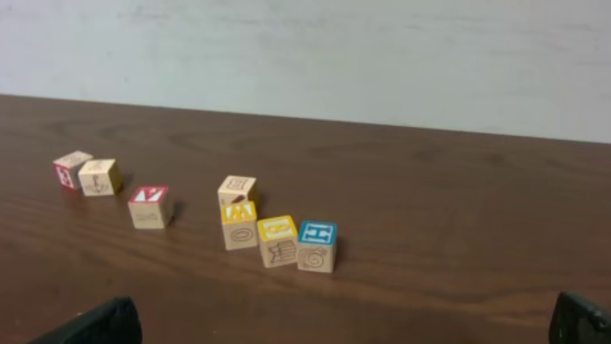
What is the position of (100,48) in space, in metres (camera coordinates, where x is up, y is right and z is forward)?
(0.188, -0.309, 0.655)

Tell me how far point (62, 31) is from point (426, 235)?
61.7 centimetres

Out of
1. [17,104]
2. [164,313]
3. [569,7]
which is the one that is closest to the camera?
[164,313]

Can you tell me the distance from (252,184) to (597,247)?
32.5cm

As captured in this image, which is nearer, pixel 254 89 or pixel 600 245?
pixel 600 245

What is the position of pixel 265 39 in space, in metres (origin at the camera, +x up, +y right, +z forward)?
(0.183, -0.055, 0.582)

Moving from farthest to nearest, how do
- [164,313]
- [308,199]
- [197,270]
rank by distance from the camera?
[308,199] > [197,270] > [164,313]

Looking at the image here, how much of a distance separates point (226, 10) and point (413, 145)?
312 millimetres

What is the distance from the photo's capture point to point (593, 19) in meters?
0.471

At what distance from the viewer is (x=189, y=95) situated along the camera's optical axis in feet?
2.151

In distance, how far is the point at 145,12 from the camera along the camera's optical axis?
0.607 m

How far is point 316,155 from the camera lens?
0.522 metres

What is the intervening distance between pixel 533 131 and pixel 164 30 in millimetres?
537

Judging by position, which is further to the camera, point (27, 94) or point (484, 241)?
point (27, 94)

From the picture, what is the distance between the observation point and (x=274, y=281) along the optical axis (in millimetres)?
338

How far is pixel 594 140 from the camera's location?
1.751 feet

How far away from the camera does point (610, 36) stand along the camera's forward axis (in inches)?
18.69

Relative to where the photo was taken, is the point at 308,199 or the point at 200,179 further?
the point at 200,179

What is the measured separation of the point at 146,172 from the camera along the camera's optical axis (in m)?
0.498

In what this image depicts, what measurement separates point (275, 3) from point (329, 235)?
356mm

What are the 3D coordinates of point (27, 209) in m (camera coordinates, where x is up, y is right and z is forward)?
(-0.039, -0.280, 0.440)

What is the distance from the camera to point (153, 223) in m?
0.402

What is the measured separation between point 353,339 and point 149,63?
0.528 metres
